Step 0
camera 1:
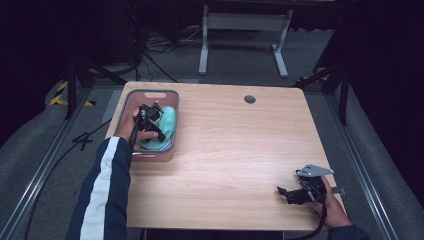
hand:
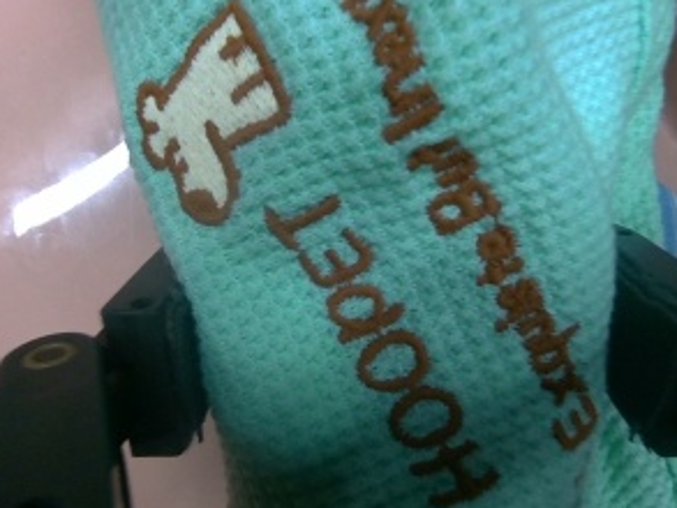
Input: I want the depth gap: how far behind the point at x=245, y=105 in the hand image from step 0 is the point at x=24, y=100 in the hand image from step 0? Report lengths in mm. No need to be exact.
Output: 47
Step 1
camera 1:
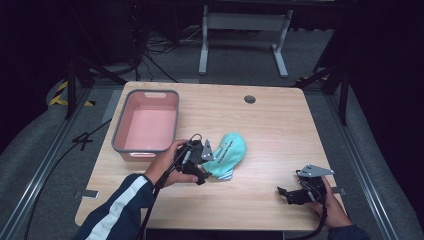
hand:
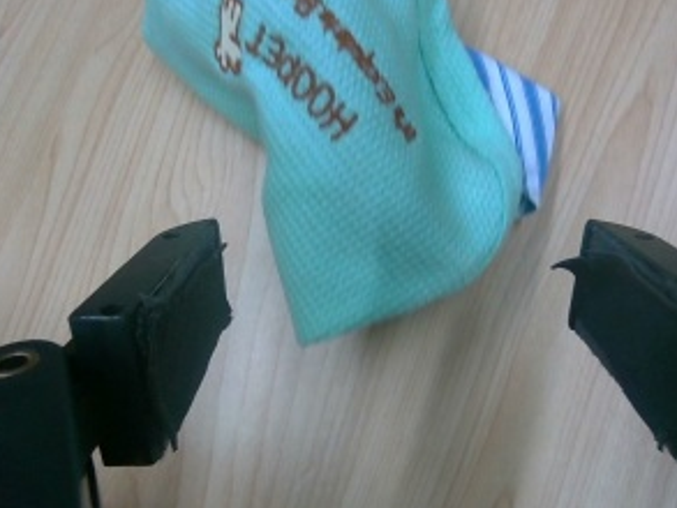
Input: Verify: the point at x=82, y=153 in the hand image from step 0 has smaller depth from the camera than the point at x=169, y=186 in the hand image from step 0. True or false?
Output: False
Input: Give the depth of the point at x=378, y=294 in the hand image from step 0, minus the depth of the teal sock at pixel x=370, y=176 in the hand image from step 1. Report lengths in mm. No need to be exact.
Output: -74
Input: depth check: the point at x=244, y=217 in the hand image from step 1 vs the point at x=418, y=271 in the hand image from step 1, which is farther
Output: point at x=244, y=217 in the hand image from step 1
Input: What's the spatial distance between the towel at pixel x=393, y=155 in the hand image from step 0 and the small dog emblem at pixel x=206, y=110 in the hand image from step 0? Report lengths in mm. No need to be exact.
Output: 25
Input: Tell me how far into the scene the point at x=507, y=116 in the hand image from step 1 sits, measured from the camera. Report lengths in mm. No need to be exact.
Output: 174
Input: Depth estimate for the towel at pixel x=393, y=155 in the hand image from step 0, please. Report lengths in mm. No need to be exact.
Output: 61
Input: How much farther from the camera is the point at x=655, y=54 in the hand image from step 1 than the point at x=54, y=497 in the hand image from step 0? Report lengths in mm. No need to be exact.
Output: 121
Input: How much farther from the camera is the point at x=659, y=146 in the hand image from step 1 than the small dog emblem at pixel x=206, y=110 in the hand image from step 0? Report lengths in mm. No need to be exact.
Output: 100
